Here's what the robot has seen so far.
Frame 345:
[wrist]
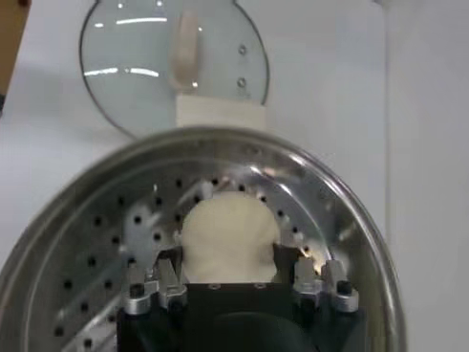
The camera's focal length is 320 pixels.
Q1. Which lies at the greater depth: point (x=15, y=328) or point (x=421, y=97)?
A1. Point (x=421, y=97).

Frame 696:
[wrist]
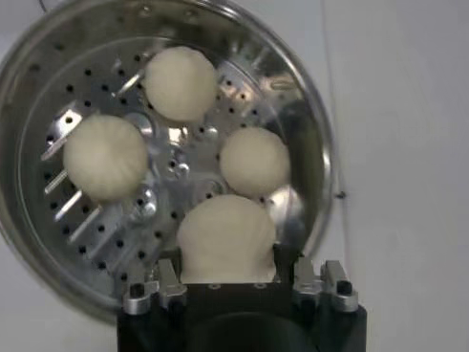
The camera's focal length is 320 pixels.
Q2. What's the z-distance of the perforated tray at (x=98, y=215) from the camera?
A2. About 0.289 m.

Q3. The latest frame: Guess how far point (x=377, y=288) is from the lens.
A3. About 0.539 m.

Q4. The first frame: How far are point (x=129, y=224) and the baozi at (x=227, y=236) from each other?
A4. About 0.094 m.

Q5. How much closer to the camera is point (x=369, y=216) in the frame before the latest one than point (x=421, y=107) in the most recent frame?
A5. 0.416 m.

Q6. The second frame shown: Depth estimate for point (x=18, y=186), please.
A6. About 0.257 m.

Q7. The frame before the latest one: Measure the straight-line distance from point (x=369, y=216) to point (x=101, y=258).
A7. About 0.230 m.

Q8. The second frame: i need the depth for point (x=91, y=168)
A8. About 0.257 m.

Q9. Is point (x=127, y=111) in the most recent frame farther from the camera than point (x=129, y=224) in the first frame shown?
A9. Yes.

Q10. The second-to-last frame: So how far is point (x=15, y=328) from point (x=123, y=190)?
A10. About 0.126 m.

